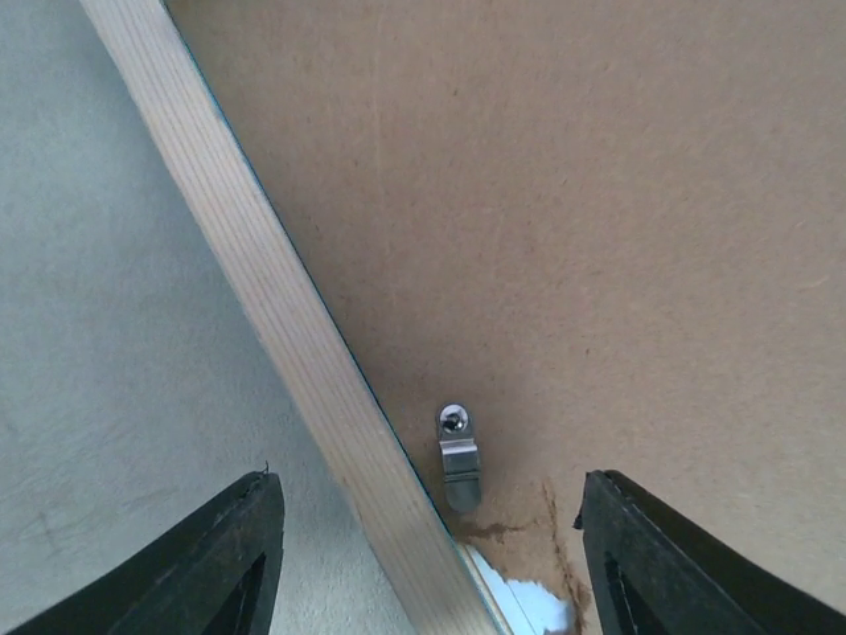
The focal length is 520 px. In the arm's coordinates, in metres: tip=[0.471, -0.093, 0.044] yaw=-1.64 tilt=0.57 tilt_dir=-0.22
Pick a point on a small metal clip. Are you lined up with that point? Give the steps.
Small metal clip: at (458, 463)
Where the gripper would land: (428, 493)
Gap right in the image ≈ 0.008 m
Gap up in the image ≈ 0.005 m
Image right, in the arm's axes = (cos(yaw), sin(yaw)) = (cos(-1.64), sin(-1.64)) = (-0.069, -0.998)
Image up, in the arm's axes = (-sin(yaw), cos(yaw)) = (0.998, -0.069)
Move = gap right × image right + gap up × image up = 0.008 × (-0.069, -0.998) + 0.005 × (0.998, -0.069) = (0.004, -0.008) m
Goal = tip + move = (0.471, -0.093) + (0.004, -0.008) = (0.475, -0.101) m
Length of the move = √(0.004² + (-0.008)²) = 0.009 m
Lined up (within 0.02 m)? 0.009 < 0.02, so yes
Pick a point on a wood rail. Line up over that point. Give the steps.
Wood rail: at (253, 278)
Where the gripper would land: (428, 493)
Gap right in the image ≈ -0.036 m
Gap up in the image ≈ 0.044 m
Image right, in the arm's axes = (cos(yaw), sin(yaw)) = (cos(-1.64), sin(-1.64)) = (-0.069, -0.998)
Image up, in the arm's axes = (-sin(yaw), cos(yaw)) = (0.998, -0.069)
Move = gap right × image right + gap up × image up = -0.036 × (-0.069, -0.998) + 0.044 × (0.998, -0.069) = (0.046, 0.033) m
Goal = tip + move = (0.471, -0.093) + (0.046, 0.033) = (0.517, -0.060) m
Length of the move = √(0.046² + 0.033²) = 0.057 m
Lined up before the move (within 0.02 m)? 0.057 ≥ 0.02, so no
